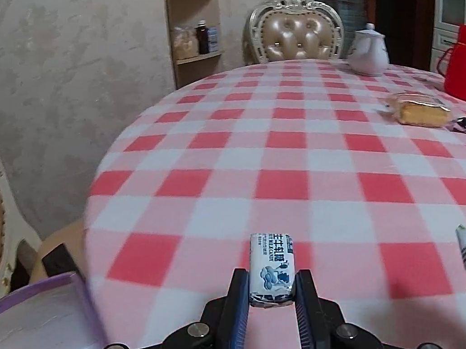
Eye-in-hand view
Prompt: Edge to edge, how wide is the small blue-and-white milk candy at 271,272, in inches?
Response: 0.8in

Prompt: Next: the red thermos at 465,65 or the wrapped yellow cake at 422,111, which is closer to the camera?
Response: the wrapped yellow cake

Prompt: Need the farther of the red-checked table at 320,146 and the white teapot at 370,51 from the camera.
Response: the white teapot

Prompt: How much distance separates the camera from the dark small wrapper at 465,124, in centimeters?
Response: 40.9cm

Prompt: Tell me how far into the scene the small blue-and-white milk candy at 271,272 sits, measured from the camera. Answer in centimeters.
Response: 11.9cm

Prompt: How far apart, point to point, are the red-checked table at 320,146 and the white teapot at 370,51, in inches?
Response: 20.6in

